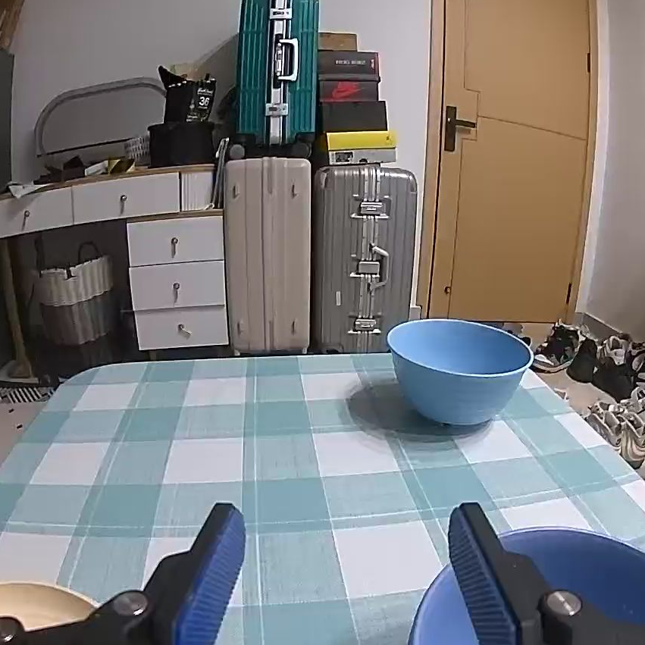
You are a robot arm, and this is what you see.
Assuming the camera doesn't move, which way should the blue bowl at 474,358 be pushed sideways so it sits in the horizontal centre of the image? left
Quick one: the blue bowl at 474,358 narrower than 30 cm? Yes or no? yes
